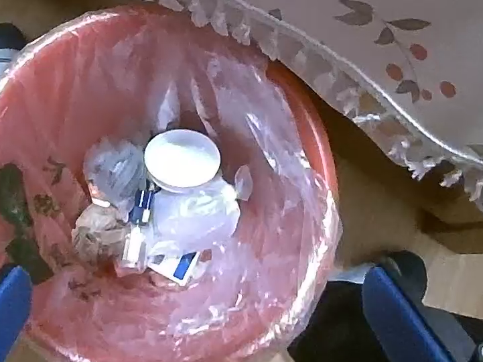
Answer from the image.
Input: If you pan a magnifier upward starting at the photo's bottom edge, which of the small blue-and-white packet at 183,265 or the white round lid at 183,161 does it pass over first?
Output: The small blue-and-white packet
Input: Scanning this photo from bottom to top, which do you reach first, the white round lid at 183,161 or the small blue-and-white packet at 183,265?
Output: The small blue-and-white packet
